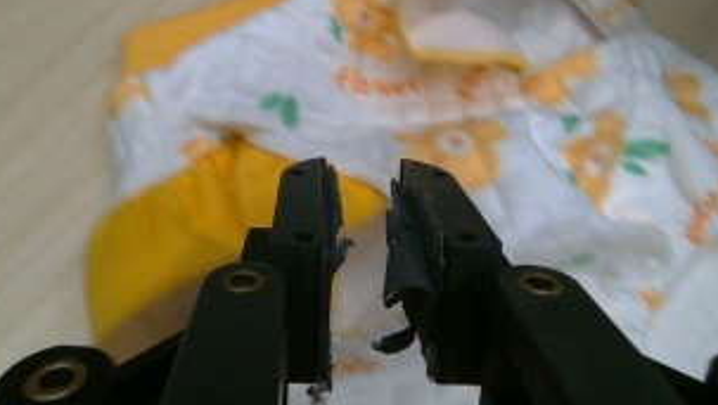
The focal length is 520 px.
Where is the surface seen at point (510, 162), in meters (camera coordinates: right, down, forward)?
(0.047, -0.013, 0.163)

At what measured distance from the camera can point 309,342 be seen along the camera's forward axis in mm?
79

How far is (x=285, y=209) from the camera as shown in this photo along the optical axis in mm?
84

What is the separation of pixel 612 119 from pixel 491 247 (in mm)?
128

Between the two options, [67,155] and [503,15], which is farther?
[503,15]

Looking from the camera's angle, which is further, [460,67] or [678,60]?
[678,60]

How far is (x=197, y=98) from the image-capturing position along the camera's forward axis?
0.15 m

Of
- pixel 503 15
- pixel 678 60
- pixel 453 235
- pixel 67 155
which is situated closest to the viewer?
pixel 453 235

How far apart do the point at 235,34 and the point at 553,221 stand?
0.11 metres

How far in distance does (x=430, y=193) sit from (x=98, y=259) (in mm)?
88

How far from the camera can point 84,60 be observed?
0.17m

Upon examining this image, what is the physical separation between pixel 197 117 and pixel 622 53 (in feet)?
0.50

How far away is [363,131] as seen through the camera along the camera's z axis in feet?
0.52

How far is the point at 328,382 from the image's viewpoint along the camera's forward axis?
83 millimetres

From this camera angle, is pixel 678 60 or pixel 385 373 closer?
pixel 385 373

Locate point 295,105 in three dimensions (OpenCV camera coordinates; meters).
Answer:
(-0.020, -0.030, 0.154)

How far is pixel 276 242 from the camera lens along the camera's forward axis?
76 mm

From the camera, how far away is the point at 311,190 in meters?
0.09

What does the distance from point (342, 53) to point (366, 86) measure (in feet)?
0.04

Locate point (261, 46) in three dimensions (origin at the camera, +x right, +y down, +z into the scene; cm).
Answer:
(-3.0, -4.8, 15.5)

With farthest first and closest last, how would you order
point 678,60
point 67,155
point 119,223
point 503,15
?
point 678,60 → point 503,15 → point 67,155 → point 119,223

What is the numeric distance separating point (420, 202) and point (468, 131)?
8.3 centimetres

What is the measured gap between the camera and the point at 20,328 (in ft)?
0.44
